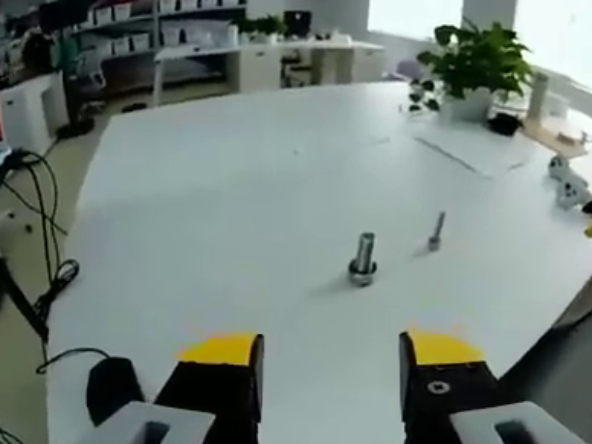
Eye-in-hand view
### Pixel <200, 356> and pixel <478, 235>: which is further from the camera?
Pixel <478, 235>.

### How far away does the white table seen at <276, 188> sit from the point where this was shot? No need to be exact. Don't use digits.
Fifty-nine centimetres.

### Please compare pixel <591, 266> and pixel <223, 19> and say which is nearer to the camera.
Pixel <591, 266>.

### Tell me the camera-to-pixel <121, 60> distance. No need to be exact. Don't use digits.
Four hundred twenty-eight centimetres.

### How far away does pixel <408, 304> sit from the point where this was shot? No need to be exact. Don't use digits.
Thirty-six centimetres.

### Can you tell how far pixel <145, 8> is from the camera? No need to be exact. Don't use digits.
Four hundred two centimetres.

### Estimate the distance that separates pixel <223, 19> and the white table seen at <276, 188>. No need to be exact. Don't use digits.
Five hundred twenty-five centimetres.

